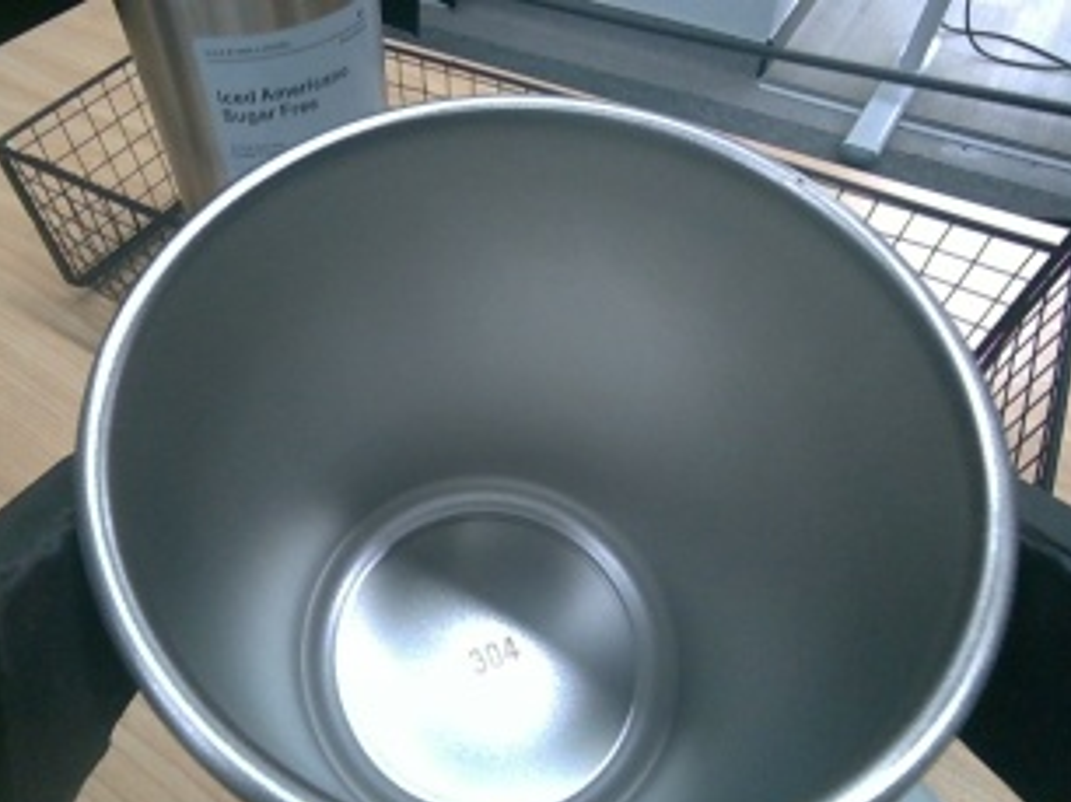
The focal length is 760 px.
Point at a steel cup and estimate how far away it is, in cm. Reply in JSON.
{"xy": [530, 474], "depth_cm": 11.6}
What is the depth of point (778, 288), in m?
0.08
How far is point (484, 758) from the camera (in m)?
0.10
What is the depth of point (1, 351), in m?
0.34
